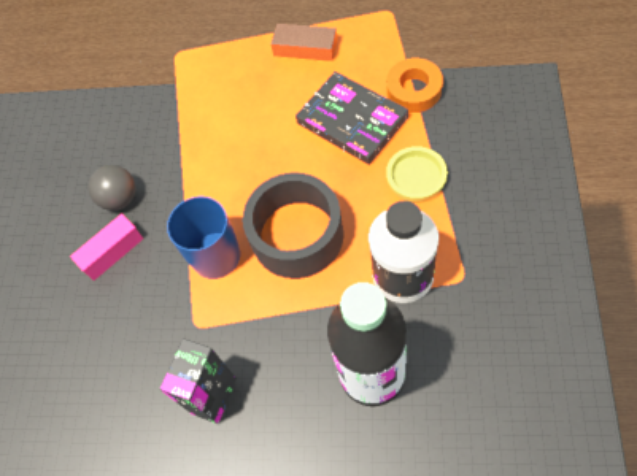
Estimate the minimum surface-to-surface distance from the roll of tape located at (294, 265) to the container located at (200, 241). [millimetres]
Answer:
10
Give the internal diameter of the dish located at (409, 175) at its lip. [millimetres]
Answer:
51
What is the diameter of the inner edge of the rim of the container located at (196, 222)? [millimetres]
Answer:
55
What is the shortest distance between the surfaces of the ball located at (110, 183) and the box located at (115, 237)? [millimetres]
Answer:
14
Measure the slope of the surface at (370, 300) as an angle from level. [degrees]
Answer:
0
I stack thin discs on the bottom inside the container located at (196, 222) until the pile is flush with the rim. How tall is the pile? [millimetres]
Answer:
73
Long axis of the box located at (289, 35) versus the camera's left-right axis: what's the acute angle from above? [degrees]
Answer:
12
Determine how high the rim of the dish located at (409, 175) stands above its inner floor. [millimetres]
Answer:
11
